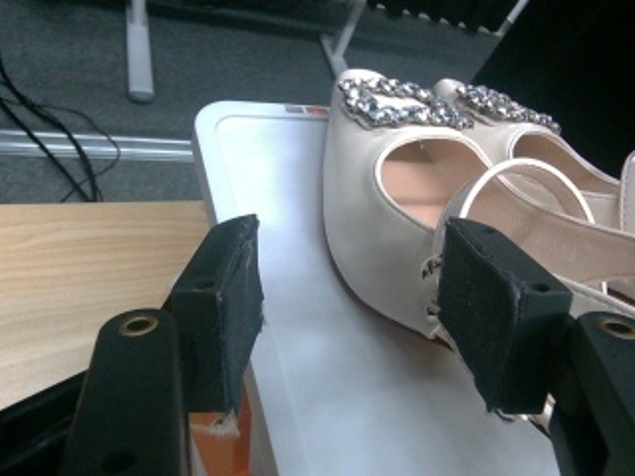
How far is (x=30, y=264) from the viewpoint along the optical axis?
0.30 m

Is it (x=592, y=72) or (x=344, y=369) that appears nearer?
(x=344, y=369)

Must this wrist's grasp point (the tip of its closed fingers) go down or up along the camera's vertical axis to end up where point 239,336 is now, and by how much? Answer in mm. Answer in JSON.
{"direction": "down", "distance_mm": 17}

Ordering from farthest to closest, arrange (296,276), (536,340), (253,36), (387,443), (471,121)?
(253,36) → (471,121) → (296,276) → (387,443) → (536,340)

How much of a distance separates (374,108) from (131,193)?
1.06 m

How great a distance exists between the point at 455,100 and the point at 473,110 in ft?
0.04

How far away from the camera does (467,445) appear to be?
0.15 metres

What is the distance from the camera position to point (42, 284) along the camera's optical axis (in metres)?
0.30

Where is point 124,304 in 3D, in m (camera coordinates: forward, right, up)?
(0.310, -0.141, -0.048)

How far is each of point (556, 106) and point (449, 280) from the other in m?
1.46

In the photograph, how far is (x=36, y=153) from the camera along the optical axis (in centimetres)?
107.9

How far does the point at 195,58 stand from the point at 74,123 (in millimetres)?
530

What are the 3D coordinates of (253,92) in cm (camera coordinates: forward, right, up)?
(151.3, -22.8, 51.3)

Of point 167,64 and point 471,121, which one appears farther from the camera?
point 167,64

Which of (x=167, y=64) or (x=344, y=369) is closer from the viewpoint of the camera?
(x=344, y=369)

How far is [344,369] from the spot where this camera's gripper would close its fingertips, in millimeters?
56

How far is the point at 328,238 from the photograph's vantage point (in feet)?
0.56

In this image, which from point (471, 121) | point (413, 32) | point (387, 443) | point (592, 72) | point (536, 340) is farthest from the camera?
point (413, 32)

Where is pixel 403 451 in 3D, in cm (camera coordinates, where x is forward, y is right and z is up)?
(13.8, 2.8, -6.8)

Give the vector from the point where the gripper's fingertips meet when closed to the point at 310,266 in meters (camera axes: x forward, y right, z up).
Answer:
(0.057, -0.011, -0.009)

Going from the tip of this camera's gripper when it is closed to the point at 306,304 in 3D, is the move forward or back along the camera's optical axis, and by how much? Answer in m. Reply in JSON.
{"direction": "forward", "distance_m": 0.046}

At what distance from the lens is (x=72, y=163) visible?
1094 mm

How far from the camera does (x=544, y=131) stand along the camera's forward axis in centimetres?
21.7

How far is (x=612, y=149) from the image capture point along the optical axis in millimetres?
1189

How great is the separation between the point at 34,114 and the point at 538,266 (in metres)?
1.38

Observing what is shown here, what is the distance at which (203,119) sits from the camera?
0.20 metres

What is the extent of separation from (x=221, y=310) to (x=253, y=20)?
196.9 cm
